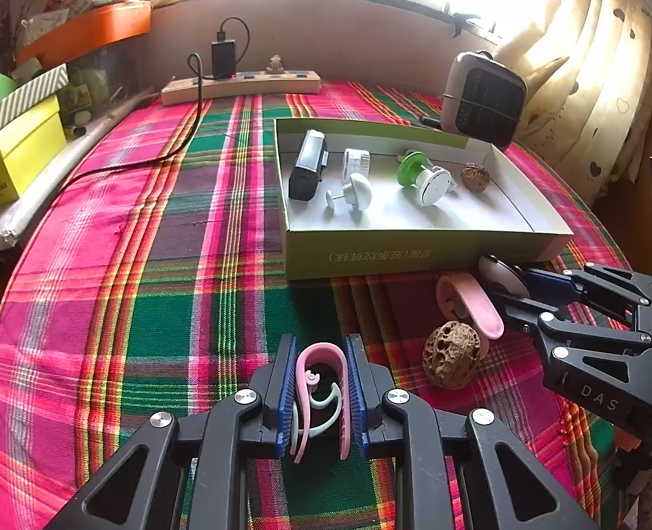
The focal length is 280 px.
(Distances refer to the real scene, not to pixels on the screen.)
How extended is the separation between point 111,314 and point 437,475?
0.546ft

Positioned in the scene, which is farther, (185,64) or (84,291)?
(185,64)

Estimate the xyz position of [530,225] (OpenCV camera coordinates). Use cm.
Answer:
(20.3, -4.0, 22.3)

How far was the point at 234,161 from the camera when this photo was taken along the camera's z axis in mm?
227

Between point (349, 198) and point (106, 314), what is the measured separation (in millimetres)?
171

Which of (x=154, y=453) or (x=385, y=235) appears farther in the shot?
(x=385, y=235)

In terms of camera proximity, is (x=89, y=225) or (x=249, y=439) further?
(x=89, y=225)

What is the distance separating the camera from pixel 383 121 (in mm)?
334

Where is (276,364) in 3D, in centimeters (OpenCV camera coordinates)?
(-1.7, 3.5, 9.4)

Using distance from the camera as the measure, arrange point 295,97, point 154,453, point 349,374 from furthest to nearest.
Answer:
point 295,97 → point 349,374 → point 154,453

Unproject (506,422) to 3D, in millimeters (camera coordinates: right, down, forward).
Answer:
(98, 83, 110)

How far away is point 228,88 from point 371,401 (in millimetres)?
447

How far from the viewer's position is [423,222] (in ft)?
0.647

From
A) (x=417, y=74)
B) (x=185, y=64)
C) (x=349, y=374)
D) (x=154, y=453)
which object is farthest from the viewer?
(x=417, y=74)

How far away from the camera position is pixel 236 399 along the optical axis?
2.89 inches

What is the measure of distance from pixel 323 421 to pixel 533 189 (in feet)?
0.884

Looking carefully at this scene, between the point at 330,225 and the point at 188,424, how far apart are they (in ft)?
0.469

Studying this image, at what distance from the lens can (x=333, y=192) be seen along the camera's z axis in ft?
0.673

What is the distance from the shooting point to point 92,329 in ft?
0.373

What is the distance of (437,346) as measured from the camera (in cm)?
11.6

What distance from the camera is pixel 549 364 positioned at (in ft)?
0.288

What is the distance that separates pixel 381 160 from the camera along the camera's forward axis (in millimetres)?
248

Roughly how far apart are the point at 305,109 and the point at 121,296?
30.6 centimetres
